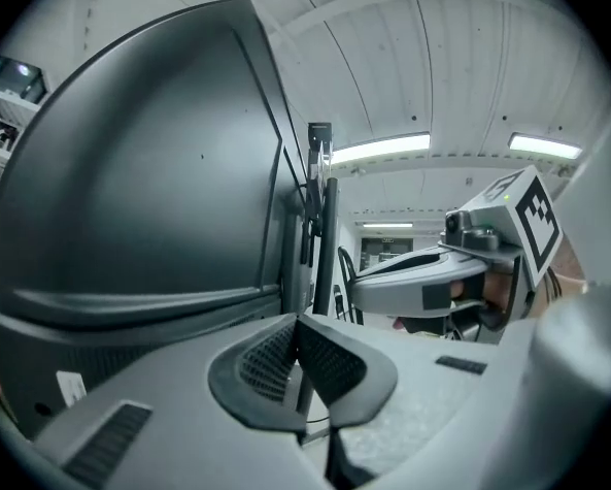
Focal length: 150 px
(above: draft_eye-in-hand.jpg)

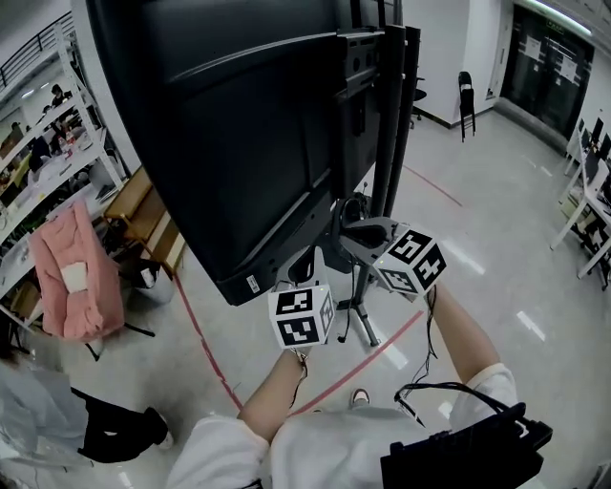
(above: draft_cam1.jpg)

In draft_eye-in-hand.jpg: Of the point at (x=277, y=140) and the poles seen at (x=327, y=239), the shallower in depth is the point at (x=277, y=140).
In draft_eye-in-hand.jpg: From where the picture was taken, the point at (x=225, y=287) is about 0.168 m away.
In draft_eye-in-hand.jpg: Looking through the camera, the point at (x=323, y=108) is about 1.389 m away.
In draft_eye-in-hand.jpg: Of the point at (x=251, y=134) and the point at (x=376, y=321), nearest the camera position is the point at (x=251, y=134).
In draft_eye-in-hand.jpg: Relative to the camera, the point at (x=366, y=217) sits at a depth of 4.278 m.
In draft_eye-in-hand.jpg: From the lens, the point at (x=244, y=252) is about 0.207 m away.
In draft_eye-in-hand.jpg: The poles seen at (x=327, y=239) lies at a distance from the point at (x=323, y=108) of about 1.760 m.
